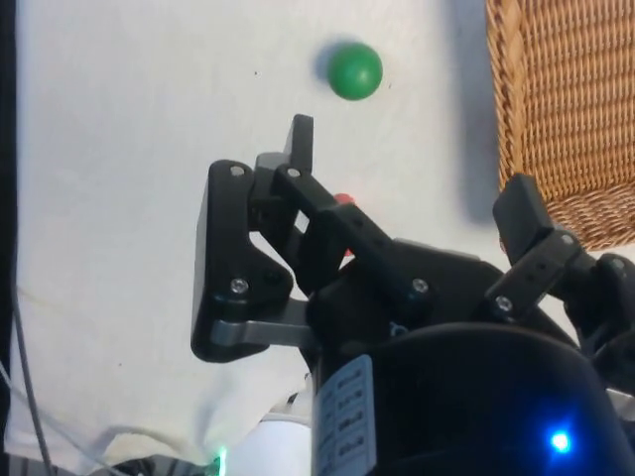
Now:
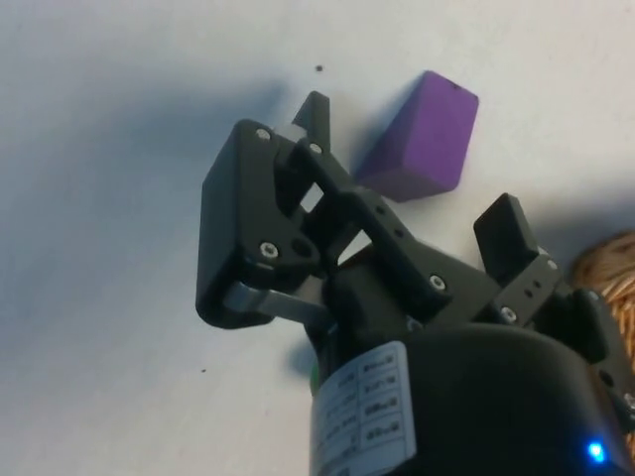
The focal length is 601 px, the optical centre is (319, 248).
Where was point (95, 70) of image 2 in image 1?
out of view
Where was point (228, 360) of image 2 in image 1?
[261, 61]
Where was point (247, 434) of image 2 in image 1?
[278, 137]
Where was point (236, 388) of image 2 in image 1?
[268, 89]
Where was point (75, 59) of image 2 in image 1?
out of view
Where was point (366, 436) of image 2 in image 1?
moved
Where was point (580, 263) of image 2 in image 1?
out of view
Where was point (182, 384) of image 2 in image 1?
[231, 82]
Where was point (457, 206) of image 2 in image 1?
out of view
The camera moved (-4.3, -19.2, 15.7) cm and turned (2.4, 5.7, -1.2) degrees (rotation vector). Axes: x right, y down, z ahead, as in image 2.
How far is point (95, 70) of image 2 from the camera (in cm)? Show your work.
Same point in image 1: out of view, so can't triangulate
Depth by eye ≈ 21.8 cm
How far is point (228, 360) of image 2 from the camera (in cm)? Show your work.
Same point in image 1: (261, 61)
Lens distortion: small
Without the rotation = (261, 61) rotated by (-2.4, -5.7, 1.2) degrees = (205, 84)
Disparity in y = 84 − 360 = -276 px
Pixels from centre = 84 − 248 = -164 px
Depth = (focal length × move down − pixels from centre × move ahead) ÷ disparity = (601 × (-19.2) − (-164) × 15.7) ÷ (-276) = (-11539.2 − (-2574.8)) ÷ (-276) = -8964.4 ÷ (-276) = 32.5 cm
